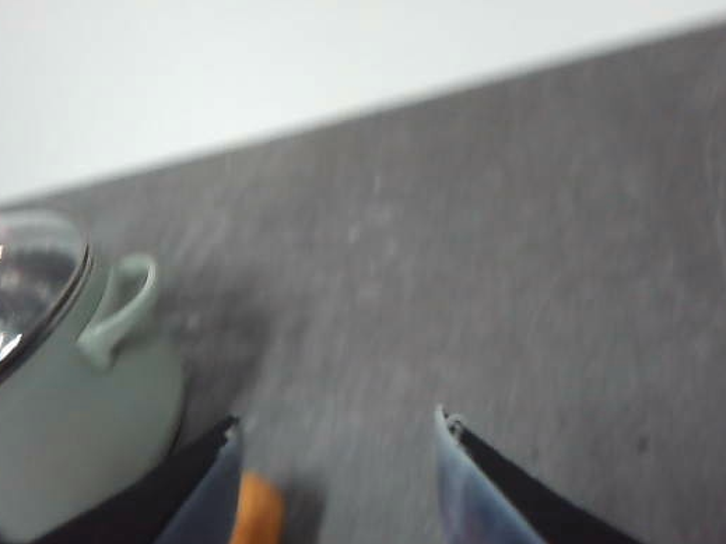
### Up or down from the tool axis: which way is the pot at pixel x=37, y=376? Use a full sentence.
For pointing at the pot at pixel x=37, y=376, the required vertical shift in the tool frame is down.

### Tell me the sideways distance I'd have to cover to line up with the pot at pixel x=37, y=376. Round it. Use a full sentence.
Measured sideways from the fingers, the position of the pot is 0.15 metres to the left.

